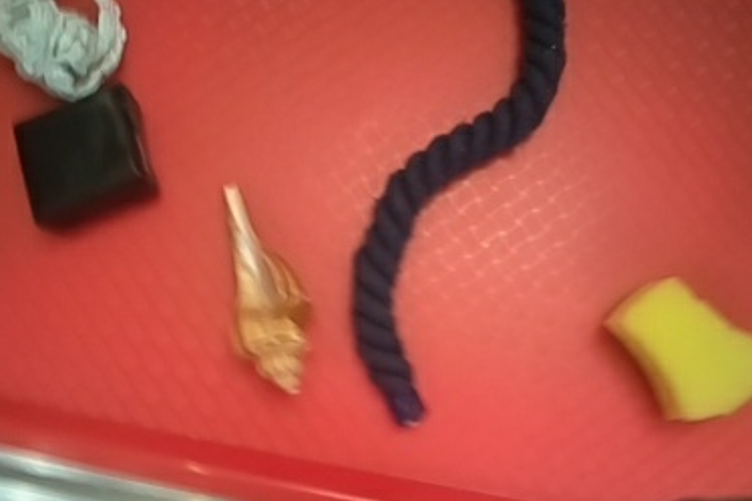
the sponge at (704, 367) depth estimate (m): 0.23
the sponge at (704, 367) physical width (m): 0.04
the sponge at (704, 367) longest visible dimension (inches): 2
